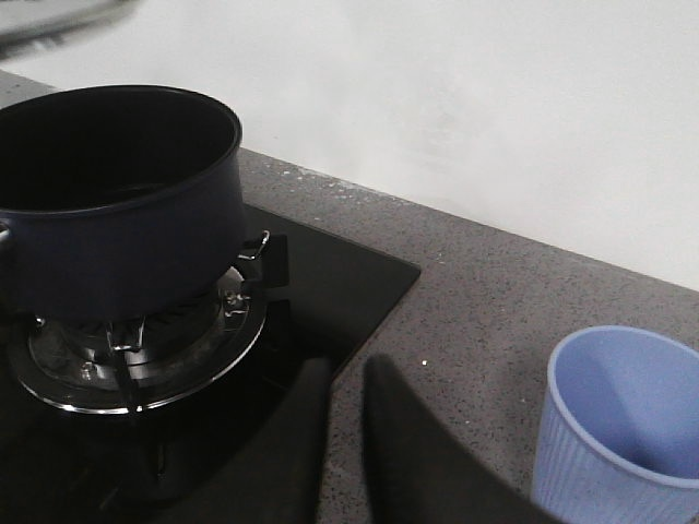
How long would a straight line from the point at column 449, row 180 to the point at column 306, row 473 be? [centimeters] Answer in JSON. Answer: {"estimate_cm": 46.1}
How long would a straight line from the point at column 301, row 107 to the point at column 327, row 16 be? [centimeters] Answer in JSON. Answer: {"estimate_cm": 9.9}
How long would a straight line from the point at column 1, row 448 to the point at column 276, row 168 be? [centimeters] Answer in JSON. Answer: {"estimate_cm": 36.8}
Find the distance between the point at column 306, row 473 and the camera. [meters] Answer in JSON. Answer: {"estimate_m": 0.072}
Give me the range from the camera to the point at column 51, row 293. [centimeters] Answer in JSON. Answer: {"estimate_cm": 28.8}
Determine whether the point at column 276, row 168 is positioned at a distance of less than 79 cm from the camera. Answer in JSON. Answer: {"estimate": true}
